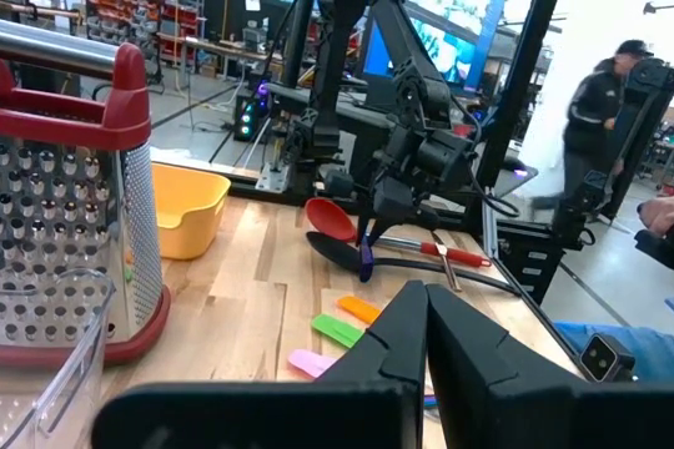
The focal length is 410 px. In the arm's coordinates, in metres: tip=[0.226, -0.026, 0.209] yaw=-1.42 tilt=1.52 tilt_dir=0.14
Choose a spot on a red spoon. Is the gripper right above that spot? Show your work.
Red spoon: at (327, 217)
Going straight down, the gripper lands: below the picture
Gap right in the picture ≈ -0.059 m
Gap up in the picture ≈ 0.410 m
Picture right, in the arm's axes = (cos(yaw), sin(yaw)) = (cos(-1.42), sin(-1.42)) = (0.150, -0.989)
Picture up, in the arm's axes = (-sin(yaw), cos(yaw)) = (0.989, 0.150)
Move = gap right * picture right + gap up * picture up = -0.059 * (0.150, -0.989) + 0.410 * (0.989, 0.150) = (0.397, 0.120) m
New position = tip + move = (0.226, -0.026) + (0.397, 0.120) = (0.623, 0.094) m
Length of the move = sqrt(0.397^2 + 0.120^2) = 0.415 m
Lined up (within 0.02 m)? 0.415 >= 0.02, so no
